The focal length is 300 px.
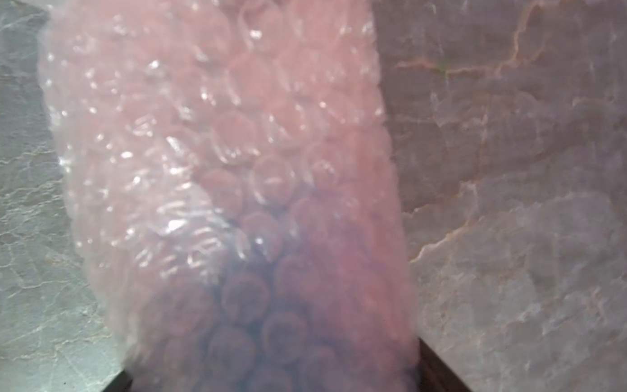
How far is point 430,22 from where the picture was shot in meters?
0.18

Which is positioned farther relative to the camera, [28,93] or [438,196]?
[438,196]

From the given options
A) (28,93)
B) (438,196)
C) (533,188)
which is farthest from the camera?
(533,188)

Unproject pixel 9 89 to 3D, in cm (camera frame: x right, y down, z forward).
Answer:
(-13.3, -4.3, 11.6)

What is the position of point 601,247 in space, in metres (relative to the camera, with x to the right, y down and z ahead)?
(0.183, 0.031, 0.219)

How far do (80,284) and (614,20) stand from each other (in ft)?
1.14

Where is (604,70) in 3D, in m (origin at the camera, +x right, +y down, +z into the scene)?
(0.187, -0.076, 0.219)

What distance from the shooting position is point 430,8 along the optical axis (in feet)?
0.59

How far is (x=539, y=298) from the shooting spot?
8.05 inches

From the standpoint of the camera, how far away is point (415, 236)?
0.18 metres

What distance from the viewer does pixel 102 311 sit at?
12.9 centimetres

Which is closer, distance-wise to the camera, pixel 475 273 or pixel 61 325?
pixel 61 325

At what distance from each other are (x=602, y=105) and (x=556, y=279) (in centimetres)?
11.0

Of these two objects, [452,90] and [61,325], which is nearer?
[61,325]

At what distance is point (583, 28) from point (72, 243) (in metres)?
0.32

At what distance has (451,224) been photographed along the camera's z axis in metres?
0.18

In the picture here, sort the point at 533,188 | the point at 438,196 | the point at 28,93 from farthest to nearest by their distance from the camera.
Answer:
the point at 533,188 → the point at 438,196 → the point at 28,93

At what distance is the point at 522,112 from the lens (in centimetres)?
20.0

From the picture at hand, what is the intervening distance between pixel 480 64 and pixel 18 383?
279 mm

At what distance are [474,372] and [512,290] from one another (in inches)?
2.00

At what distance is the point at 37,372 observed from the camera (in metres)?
0.12

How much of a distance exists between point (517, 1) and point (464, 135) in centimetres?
8.7

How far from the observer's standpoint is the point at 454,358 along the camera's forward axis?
0.19m
